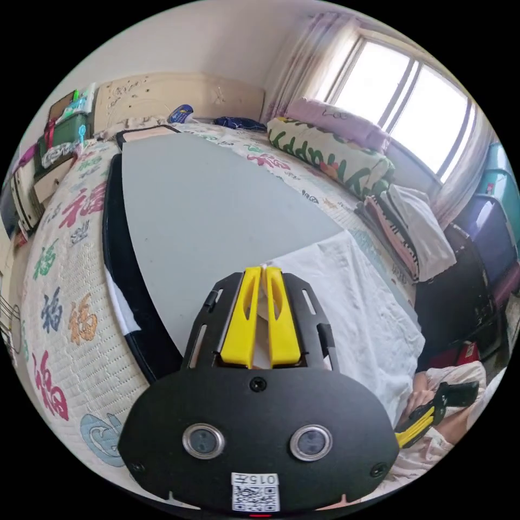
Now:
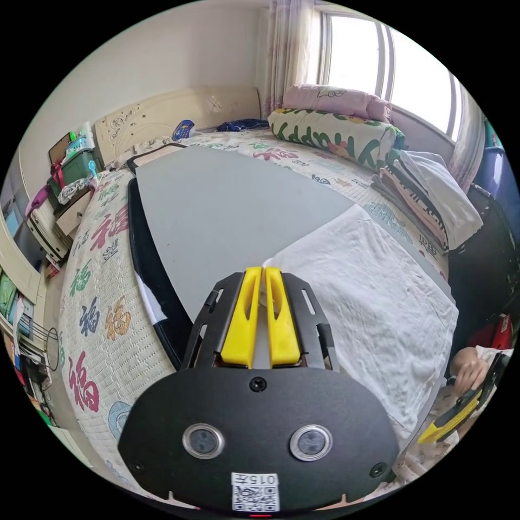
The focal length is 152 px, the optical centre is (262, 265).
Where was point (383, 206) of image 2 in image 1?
[364, 233]
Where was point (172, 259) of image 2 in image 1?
[149, 258]
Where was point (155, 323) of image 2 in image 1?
[127, 334]
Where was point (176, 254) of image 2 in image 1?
[154, 253]
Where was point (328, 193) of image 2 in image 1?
[316, 212]
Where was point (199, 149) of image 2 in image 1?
[192, 137]
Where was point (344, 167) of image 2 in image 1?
[331, 188]
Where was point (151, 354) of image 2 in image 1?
[122, 368]
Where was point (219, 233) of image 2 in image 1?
[205, 237]
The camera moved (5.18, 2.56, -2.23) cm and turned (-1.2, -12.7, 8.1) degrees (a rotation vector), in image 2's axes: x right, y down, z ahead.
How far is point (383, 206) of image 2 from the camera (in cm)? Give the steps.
Same point in image 1: (364, 233)
Lens distortion: too large to triangulate
Estimated depth ≈ 62.9 cm
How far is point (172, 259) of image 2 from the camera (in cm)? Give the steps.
Same point in image 1: (149, 258)
Lens distortion: too large to triangulate
Estimated depth ≈ 36.4 cm
